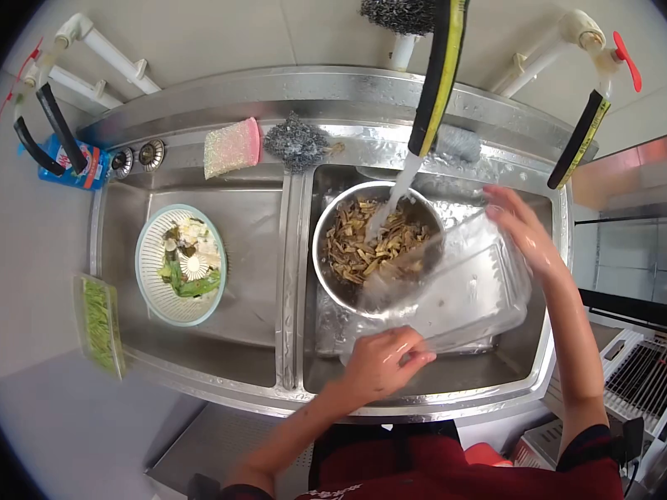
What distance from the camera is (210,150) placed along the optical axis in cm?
40.1

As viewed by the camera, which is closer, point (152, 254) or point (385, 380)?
point (385, 380)

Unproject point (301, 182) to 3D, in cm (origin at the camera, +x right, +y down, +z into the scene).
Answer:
(-5.3, -11.1, 40.9)

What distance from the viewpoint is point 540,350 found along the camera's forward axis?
39.3 centimetres

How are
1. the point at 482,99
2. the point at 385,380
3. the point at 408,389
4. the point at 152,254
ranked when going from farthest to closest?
1. the point at 152,254
2. the point at 408,389
3. the point at 482,99
4. the point at 385,380

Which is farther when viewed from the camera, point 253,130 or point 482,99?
point 253,130

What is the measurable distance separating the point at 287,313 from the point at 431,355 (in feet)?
0.794

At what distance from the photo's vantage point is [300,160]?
1.265 ft

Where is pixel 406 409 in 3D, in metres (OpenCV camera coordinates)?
(0.133, 0.304, 0.401)

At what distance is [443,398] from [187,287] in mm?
672

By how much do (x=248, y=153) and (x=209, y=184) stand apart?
25.8 cm

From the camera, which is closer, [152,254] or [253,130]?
[253,130]

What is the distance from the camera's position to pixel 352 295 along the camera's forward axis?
58.3 centimetres

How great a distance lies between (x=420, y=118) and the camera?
0.568ft

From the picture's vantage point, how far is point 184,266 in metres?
0.627

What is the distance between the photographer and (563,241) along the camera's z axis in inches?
15.11

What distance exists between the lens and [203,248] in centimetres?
61.3

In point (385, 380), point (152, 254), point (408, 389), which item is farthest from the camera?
point (152, 254)

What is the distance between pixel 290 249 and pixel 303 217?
5.5cm

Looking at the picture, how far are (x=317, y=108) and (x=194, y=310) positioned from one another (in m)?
0.546

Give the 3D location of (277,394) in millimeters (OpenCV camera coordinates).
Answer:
(-108, 270, 416)

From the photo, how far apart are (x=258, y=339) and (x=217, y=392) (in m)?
0.217

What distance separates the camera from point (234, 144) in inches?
15.67
